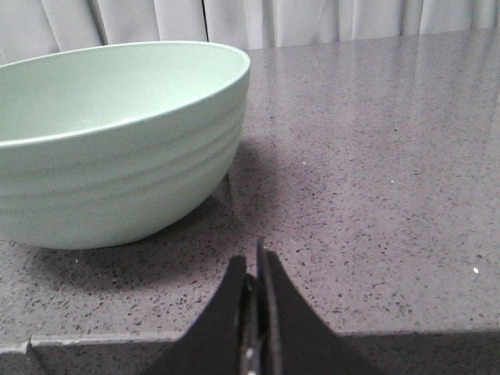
Projected onto the approach axis, the distance from the fingertips to the green bowl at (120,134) comes to 5.4 centimetres.
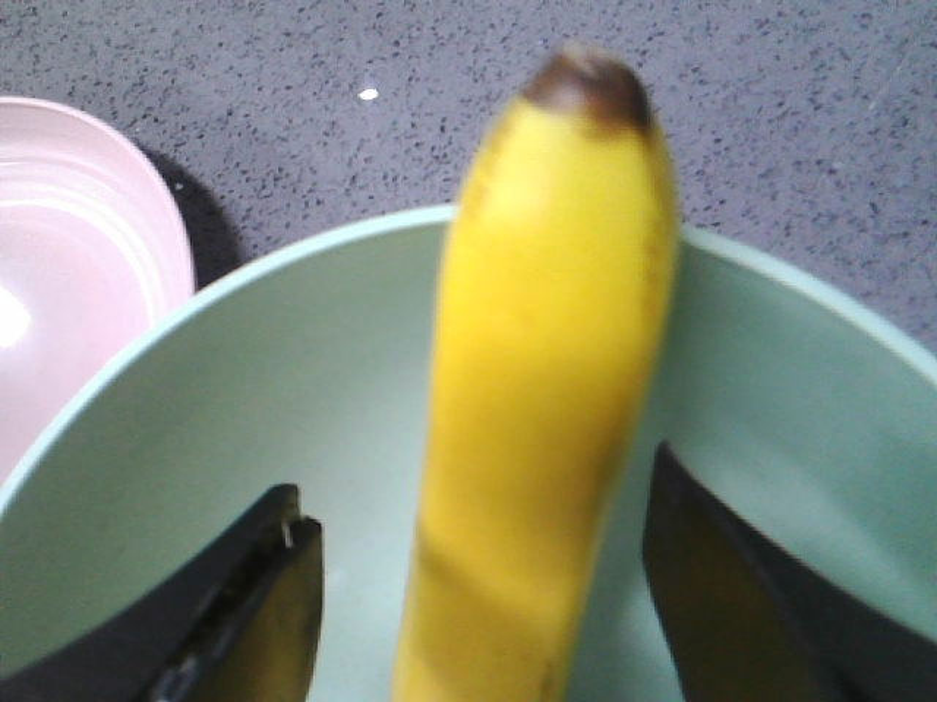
Projected onto the approach axis, the distance from the fingertips to the green bowl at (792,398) comes to 3.4 centimetres.
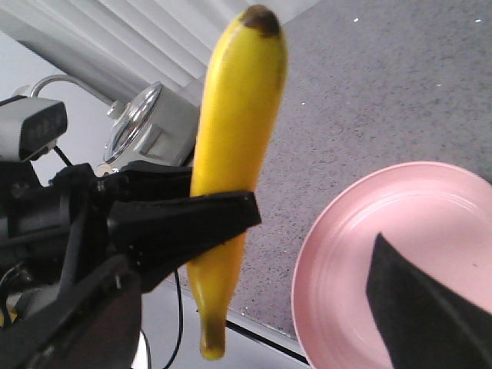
Projected onto the approach axis, the distance from the fingertips to the pink plate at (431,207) comes to 19.7 centimetres.
